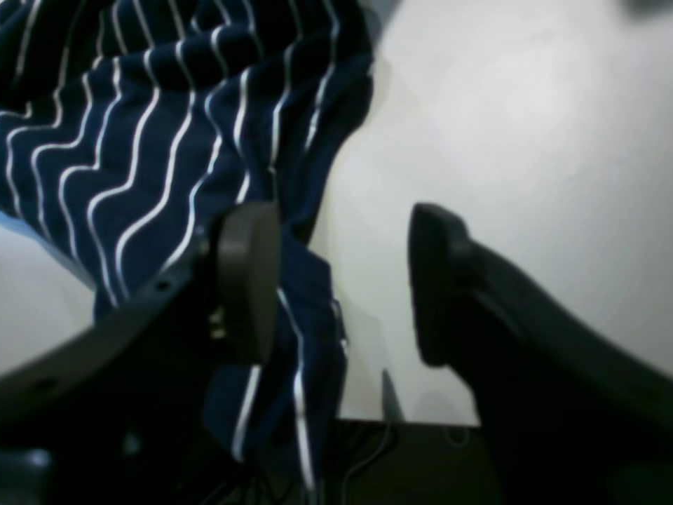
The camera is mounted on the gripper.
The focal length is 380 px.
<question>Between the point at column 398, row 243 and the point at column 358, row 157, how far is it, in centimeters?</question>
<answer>5.7 cm.</answer>
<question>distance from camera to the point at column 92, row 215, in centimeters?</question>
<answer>24.3 cm.</answer>
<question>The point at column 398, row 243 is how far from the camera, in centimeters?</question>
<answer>21.7 cm.</answer>
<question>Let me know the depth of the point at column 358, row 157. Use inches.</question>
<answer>9.0 in.</answer>
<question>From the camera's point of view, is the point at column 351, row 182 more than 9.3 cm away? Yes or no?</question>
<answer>Yes.</answer>
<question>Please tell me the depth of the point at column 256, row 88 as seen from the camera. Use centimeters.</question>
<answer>24.0 cm.</answer>
